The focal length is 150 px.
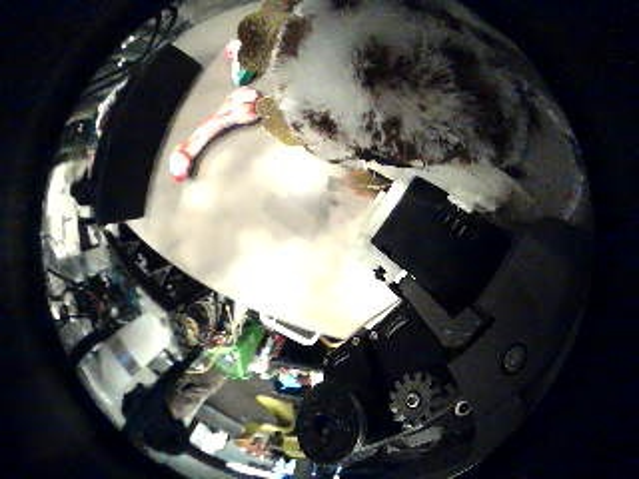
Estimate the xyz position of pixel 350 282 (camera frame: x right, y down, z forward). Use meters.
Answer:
(0.049, 0.068, 0.213)

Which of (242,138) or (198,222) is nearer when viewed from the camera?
(242,138)

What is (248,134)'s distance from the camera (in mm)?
184

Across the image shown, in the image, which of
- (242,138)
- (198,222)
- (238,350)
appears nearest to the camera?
(242,138)

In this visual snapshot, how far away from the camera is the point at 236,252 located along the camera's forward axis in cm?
22.0

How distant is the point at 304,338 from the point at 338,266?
86.1 cm

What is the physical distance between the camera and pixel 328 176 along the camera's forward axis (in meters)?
0.188

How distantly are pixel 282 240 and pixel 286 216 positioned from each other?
0.035m

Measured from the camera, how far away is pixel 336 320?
0.747 ft

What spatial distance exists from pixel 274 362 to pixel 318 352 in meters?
0.318

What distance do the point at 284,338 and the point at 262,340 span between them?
0.650 feet

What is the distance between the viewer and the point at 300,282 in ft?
0.720

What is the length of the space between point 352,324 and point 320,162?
25.5cm

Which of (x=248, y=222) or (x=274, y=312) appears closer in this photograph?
(x=248, y=222)

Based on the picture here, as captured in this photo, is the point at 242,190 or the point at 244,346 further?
the point at 244,346

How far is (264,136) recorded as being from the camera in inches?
7.20

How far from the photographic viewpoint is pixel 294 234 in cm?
20.6

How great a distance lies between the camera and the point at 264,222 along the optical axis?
0.677 feet

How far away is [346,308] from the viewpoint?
0.222m

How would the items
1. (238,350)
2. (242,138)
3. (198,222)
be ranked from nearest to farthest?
1. (242,138)
2. (198,222)
3. (238,350)

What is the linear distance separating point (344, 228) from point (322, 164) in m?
0.090

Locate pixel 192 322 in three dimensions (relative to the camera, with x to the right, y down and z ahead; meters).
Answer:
(-0.586, 0.406, 0.509)

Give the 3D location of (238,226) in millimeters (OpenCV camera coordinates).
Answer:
(-118, -15, 211)
